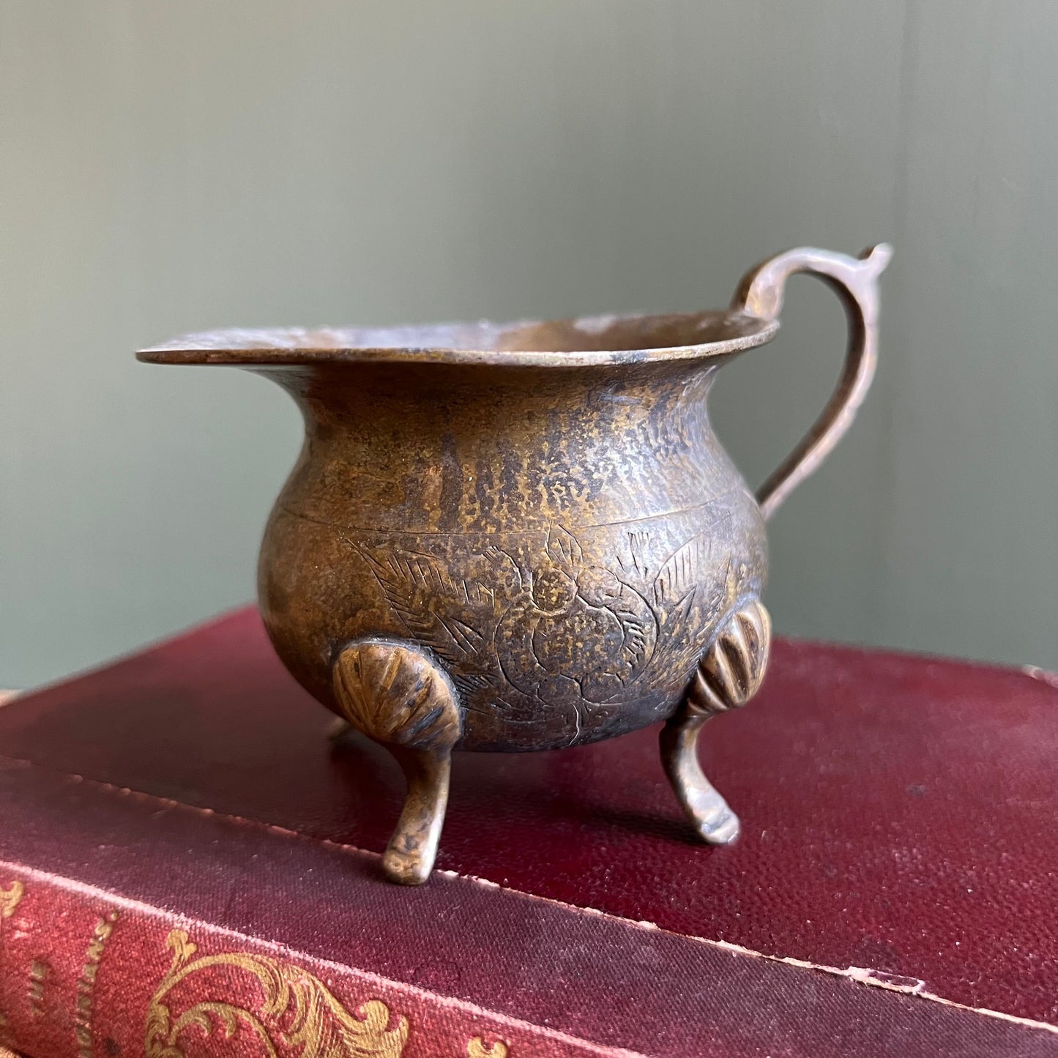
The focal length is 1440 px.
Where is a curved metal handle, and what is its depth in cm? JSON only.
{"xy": [856, 356], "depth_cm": 19.5}
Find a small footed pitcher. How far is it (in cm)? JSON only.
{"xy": [530, 530], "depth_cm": 15.9}
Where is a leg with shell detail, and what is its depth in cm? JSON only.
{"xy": [409, 734], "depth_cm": 16.4}
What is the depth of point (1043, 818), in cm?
18.4
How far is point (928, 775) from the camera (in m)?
0.20
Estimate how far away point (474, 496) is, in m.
0.16
